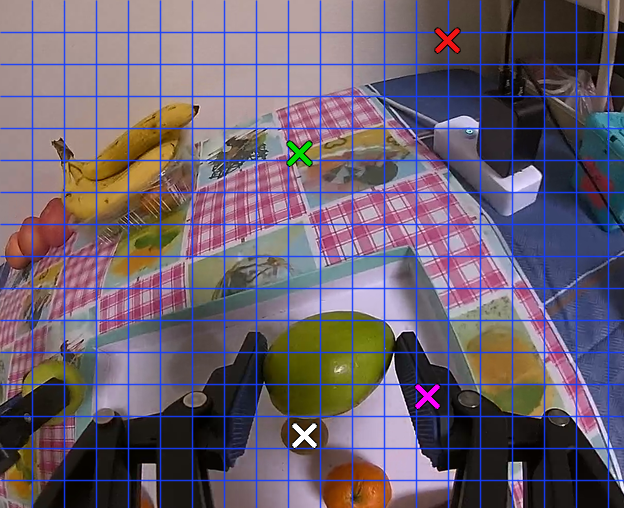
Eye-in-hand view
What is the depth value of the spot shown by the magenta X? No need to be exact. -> 8 centimetres
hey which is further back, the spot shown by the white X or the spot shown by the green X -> The spot shown by the green X
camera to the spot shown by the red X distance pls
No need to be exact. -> 38 centimetres
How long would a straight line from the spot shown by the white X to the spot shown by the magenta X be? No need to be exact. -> 11 centimetres
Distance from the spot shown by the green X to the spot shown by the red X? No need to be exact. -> 32 centimetres
